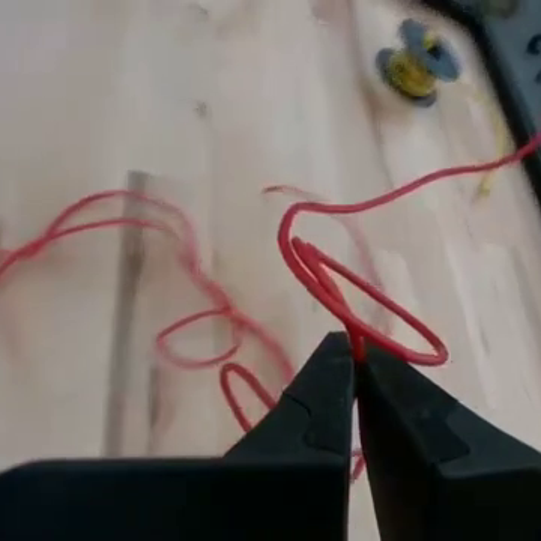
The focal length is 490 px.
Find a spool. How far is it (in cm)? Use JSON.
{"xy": [412, 66], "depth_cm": 40.9}
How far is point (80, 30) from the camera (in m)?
0.27
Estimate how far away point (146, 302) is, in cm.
21.7
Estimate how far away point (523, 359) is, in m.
0.33
